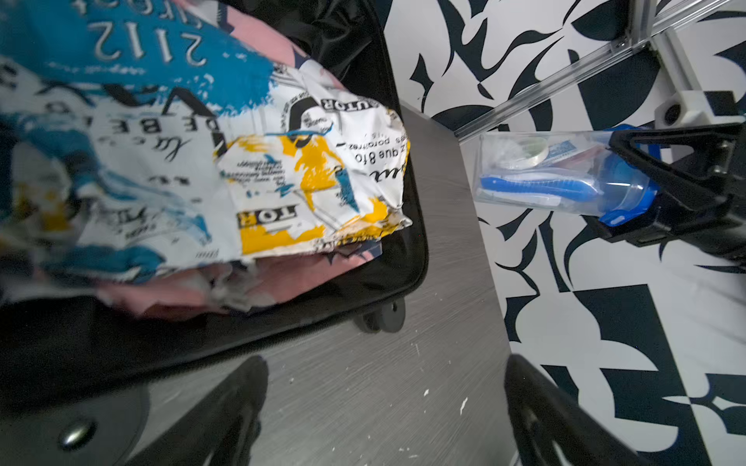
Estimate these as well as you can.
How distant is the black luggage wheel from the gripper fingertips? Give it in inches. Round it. 9
